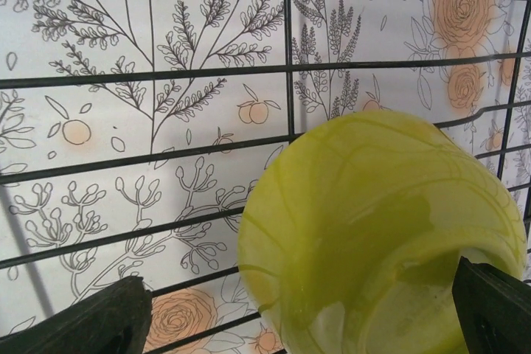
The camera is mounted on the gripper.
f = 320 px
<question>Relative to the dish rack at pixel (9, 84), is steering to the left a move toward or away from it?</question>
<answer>Toward</answer>
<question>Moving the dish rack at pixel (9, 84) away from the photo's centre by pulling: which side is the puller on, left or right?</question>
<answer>Left</answer>
